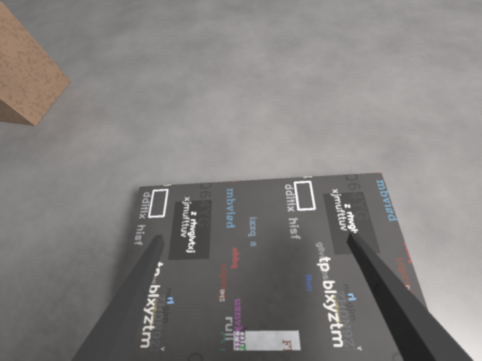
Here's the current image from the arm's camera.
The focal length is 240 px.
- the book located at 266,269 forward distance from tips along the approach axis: 0.8 cm.
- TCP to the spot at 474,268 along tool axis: 0.7 cm.
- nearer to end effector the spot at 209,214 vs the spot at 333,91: The spot at 209,214.
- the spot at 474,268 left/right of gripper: Right.
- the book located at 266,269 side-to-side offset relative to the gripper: Right by 0.8 cm.
